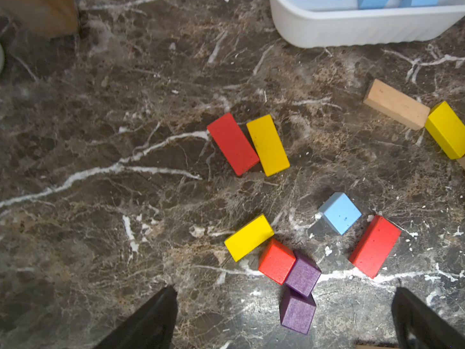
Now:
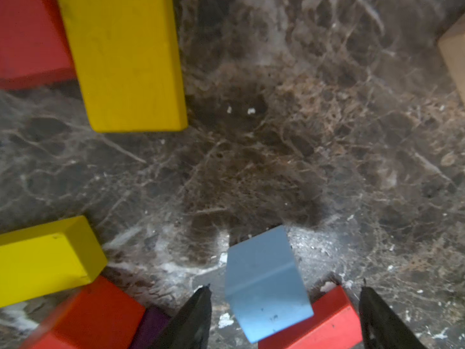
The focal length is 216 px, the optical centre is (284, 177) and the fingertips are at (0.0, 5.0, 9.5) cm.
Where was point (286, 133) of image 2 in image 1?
[322, 155]
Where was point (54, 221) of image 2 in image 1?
[254, 218]
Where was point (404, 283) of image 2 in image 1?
[411, 204]
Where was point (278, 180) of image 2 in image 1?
[326, 174]
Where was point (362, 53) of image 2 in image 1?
[337, 118]
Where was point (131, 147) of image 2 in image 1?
[272, 181]
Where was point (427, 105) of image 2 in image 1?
[372, 122]
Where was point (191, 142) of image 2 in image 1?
[291, 172]
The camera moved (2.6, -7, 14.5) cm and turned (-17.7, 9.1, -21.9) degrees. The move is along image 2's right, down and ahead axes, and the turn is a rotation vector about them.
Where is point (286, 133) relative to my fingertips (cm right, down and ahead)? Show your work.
In image 1: (322, 155)
Lens distortion: small
With the camera's turn undone = (322, 155) rotated by (17.7, -9.1, 21.9) degrees = (308, 96)
Disparity in y = 96 - 133 = -37 px
Pixels from centre = 96 - 177 = -81 px
Depth = (focal length · move down - pixels from centre · move ahead) / disparity = (216 · (-7) - (-81) · 14.5) / (-37) = (-1512 - (-1174.5)) / (-37) = -337.5 / (-37) = 9.1 cm
Right of the camera ≈ 0.1 cm
Down from the camera ≈ -1.7 cm
From the fingertips = (right, down, depth) - fingertips = (0.1, -1.7, 9.1) - (0.0, 5.0, 9.5) = (0.1, -6.7, -0.4) cm
Is that point where the fingertips would close? no
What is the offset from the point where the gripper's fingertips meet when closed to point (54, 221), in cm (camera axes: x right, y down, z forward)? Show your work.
In image 1: (254, 218)
Lens distortion: small
With the camera's turn undone = (254, 218) rotated by (17.7, -9.1, 21.9) degrees = (218, 131)
Disparity in x = 218 - 54 = 164 px
Pixels from centre = 218 - 284 = -66 px
Depth = (focal length · move right - pixels from centre · move ahead) / disparity = (216 · 2.6 - (-66) · 14.5) / 164 = (561.6 - (-957)) / 164 = 1518.6 / 164 = 9.3 cm
Right of the camera = (x - centre x) · depth / focal length = (54 - 284) · 9.3 / 216 = -9.9 cm
Down from the camera = (y - centre y) · depth / focal length = (221 - 177) · 9.3 / 216 = 1.9 cm
From the fingertips = (right, down, depth) - fingertips = (-9.9, 1.9, 9.3) - (0.0, 5.0, 9.5) = (-9.9, -3.1, -0.2) cm
Is that point where the fingertips would close? no
